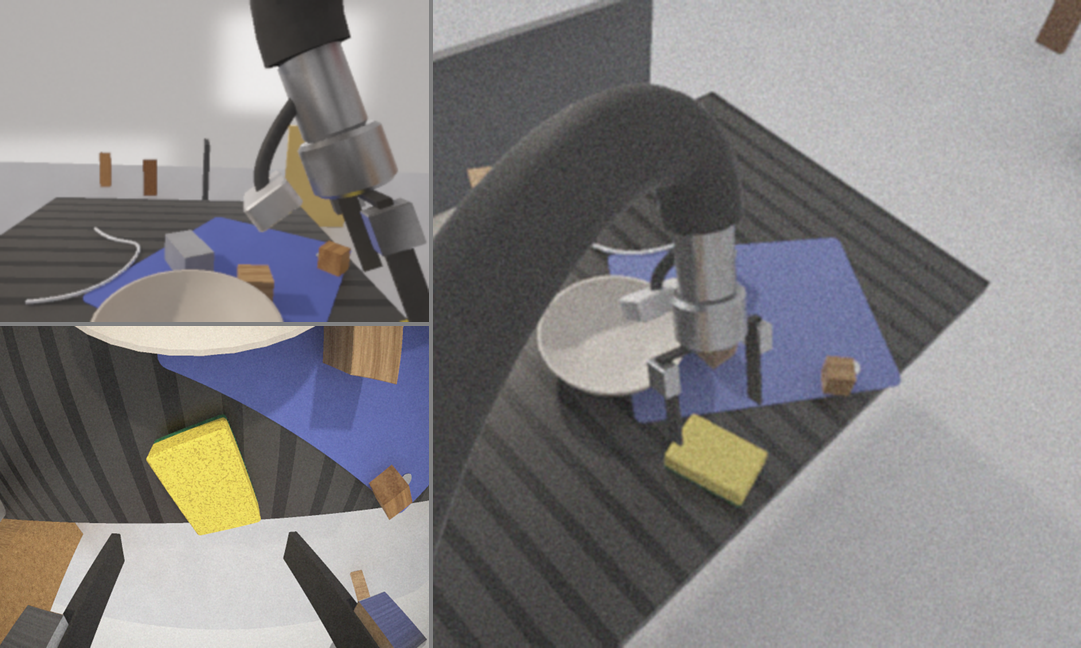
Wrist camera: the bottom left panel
Prompt: Checking: how far is the point at (63, 525) from my camera right now?
Response: ~53.5 in

Prompt: Say the depth of the block at (364, 351).
Response: ~3.3 in

Prompt: distance from camera to the sponge at (207, 475)?
Response: ~6.2 in

Prompt: Give an estimate of the distance between the sponge at (207, 475) and the block at (364, 351).
Response: ~5.3 in

Prompt: Distance of the coin at (407, 478) from the lens?
Response: ~7.3 in

Prompt: How far apart, point to point, are the coin at (407, 478) and the point at (283, 593)?
Response: ~99.7 in

Prompt: Tell me the distance from the viewpoint to the point at (266, 585).
Response: ~83.7 in

